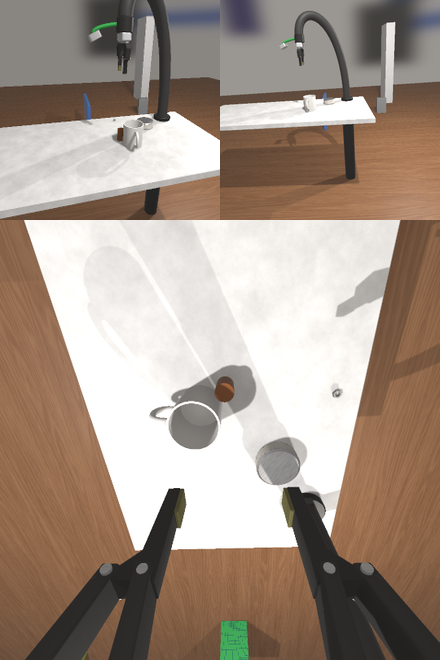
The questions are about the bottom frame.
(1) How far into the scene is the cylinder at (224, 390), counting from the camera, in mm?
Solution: Around 357 mm
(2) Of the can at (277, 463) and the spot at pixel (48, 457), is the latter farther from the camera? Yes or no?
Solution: Yes
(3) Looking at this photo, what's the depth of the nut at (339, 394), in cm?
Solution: Around 39.9 cm
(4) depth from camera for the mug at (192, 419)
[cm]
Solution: Around 43.3 cm
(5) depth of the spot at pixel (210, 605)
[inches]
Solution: Around 78.2 in
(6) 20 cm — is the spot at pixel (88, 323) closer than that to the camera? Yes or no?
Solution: No
